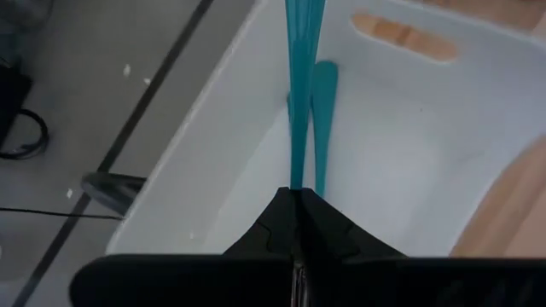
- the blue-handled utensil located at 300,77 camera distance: 3.7 inches
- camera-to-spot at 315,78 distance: 8.1 inches
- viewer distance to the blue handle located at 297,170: 4.1 inches
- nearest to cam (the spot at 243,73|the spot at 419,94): The spot at 243,73
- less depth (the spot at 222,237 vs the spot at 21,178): The spot at 222,237
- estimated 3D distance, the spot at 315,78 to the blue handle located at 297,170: 4.8 inches
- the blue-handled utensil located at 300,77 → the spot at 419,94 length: 5.3 inches
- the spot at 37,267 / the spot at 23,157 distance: 24.9 inches
